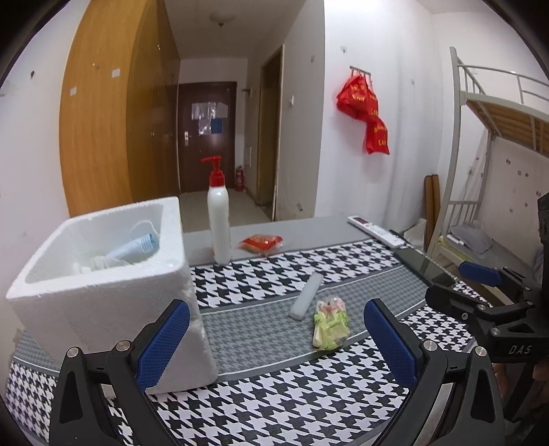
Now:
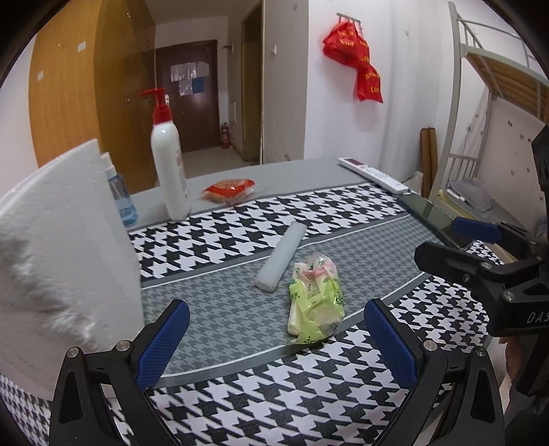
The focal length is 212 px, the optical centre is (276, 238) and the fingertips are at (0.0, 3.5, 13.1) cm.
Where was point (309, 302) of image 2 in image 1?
[327, 325]
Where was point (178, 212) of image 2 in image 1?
[224, 259]
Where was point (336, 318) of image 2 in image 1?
[345, 335]
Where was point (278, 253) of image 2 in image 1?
[304, 294]
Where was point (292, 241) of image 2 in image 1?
[313, 286]
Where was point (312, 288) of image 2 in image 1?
[329, 317]
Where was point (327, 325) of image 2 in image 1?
[339, 339]
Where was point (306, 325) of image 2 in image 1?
[326, 338]
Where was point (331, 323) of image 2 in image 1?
[342, 337]
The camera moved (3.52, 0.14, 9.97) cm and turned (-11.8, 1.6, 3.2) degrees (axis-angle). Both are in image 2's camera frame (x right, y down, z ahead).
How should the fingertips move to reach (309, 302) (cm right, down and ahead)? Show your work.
Match in image 1: (327, 325)
Lens distortion: too large to triangulate
Depth by eye ≈ 16.1 cm
Right of the camera ≈ 2.6 cm
Down from the camera ≈ 5.0 cm
Offset = (right, down, depth) - fingertips = (2.6, 5.0, 16.1) - (0.0, 3.5, 13.1) = (2.6, 1.5, 3.0) cm
Between the fingers? no
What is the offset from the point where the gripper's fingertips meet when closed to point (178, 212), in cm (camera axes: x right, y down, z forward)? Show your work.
Match in image 1: (224, 259)
Lens distortion: too large to triangulate
Depth by eye ≈ 28.8 cm
Right of the camera ≈ -14.4 cm
Down from the camera ≈ -3.8 cm
Offset = (right, down, depth) - fingertips = (-14.4, -3.8, 28.8) - (0.0, 3.5, 13.1) = (-14.4, -7.3, 15.7) cm
Between the fingers? no
